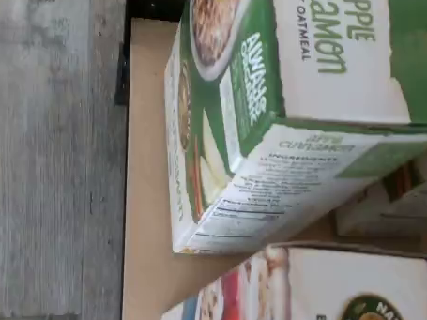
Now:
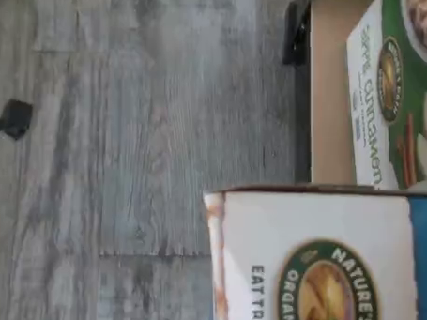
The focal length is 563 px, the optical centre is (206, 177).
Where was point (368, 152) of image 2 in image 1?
[175, 187]
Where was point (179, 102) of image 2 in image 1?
out of view
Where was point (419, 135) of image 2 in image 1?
[201, 158]
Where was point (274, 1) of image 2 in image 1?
[108, 42]
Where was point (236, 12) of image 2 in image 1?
[66, 51]
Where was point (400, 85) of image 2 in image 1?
[189, 108]
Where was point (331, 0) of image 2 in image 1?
[152, 36]
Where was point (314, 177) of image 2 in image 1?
[128, 219]
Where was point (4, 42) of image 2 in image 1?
out of view
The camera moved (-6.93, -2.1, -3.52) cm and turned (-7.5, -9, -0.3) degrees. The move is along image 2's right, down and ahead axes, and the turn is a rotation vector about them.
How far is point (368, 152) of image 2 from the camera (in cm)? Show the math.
Same point in image 1: (175, 187)
Lens distortion: small
Corrected for the turn = (175, 187) rotated by (7.5, 9, 0.3) degrees = (264, 113)
Parallax in x = 264 − 368 = -104 px
Pixels from centre = 264 − 206 = 58 px
Depth = (focal length × move right − pixels from centre × move ahead) / parallax = (563 × (-6.93) − 58 × (-3.52)) / (-104) = (-3901.59 − (-204.16)) / (-104) = -3697.43 / (-104) = 35.6 cm
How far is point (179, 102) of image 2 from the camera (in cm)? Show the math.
Same point in image 1: out of view, so can't triangulate
Depth ≈ 49.0 cm
